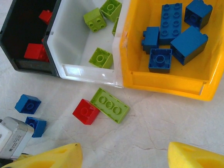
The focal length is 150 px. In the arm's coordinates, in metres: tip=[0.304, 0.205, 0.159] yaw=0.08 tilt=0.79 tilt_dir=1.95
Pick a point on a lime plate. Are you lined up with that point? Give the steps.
Lime plate: at (110, 105)
Where the gripper would land if lowered straight down: (151, 142)
Gap right in the image ~ -0.063 m
Gap up in the image ~ 0.060 m
Image right, in the arm's axes = (cos(yaw), sin(yaw)) = (cos(0.08), sin(0.08)) = (0.997, 0.080)
Image up, in the arm's axes = (-sin(yaw), cos(yaw)) = (-0.080, 0.997)
Move = gap right * image right + gap up * image up = -0.063 * (0.997, 0.080) + 0.060 * (-0.080, 0.997) = (-0.068, 0.055) m
Target = tip + move = (0.304, 0.205) + (-0.068, 0.055) = (0.236, 0.260) m
Distance to move = sqrt((-0.068)**2 + 0.055**2) = 0.087 m
Lined up (within 0.02 m)? 0.087 >= 0.02, so no
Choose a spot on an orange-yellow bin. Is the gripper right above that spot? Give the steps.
Orange-yellow bin: at (170, 82)
Where the gripper would land if lowered straight down: (151, 142)
Gap right in the image ~ 0.033 m
Gap up in the image ~ 0.077 m
Image right, in the arm's axes = (cos(yaw), sin(yaw)) = (cos(0.08), sin(0.08)) = (0.997, 0.080)
Image up, in the arm's axes = (-sin(yaw), cos(yaw)) = (-0.080, 0.997)
Move = gap right * image right + gap up * image up = 0.033 * (0.997, 0.080) + 0.077 * (-0.080, 0.997) = (0.027, 0.079) m
Target = tip + move = (0.304, 0.205) + (0.027, 0.079) = (0.331, 0.284) m
Distance to move = sqrt(0.027**2 + 0.079**2) = 0.083 m
Lined up (within 0.02 m)? 0.083 >= 0.02, so no
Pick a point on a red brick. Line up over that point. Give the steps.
Red brick: at (86, 111)
Where the gripper would land if lowered straight down: (151, 142)
Gap right in the image ~ -0.101 m
Gap up in the image ~ 0.050 m
Image right, in the arm's axes = (cos(yaw), sin(yaw)) = (cos(0.08), sin(0.08)) = (0.997, 0.080)
Image up, in the arm's axes = (-sin(yaw), cos(yaw)) = (-0.080, 0.997)
Move = gap right * image right + gap up * image up = -0.101 * (0.997, 0.080) + 0.050 * (-0.080, 0.997) = (-0.105, 0.042) m
Target = tip + move = (0.304, 0.205) + (-0.105, 0.042) = (0.199, 0.247) m
Distance to move = sqrt((-0.105)**2 + 0.042**2) = 0.113 m
Lined up already (within 0.02 m)? 0.113 >= 0.02, so no
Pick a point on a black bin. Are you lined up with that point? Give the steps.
Black bin: at (35, 67)
Where the gripper would land if lowered straight down: (151, 142)
Gap right in the image ~ -0.207 m
Gap up in the image ~ 0.139 m
Image right, in the arm's axes = (cos(yaw), sin(yaw)) = (cos(0.08), sin(0.08)) = (0.997, 0.080)
Image up, in the arm's axes = (-sin(yaw), cos(yaw)) = (-0.080, 0.997)
Move = gap right * image right + gap up * image up = -0.207 * (0.997, 0.080) + 0.139 * (-0.080, 0.997) = (-0.217, 0.122) m
Target = tip + move = (0.304, 0.205) + (-0.217, 0.122) = (0.087, 0.327) m
Distance to move = sqrt((-0.217)**2 + 0.122**2) = 0.249 m
Lined up (within 0.02 m)? 0.249 >= 0.02, so no
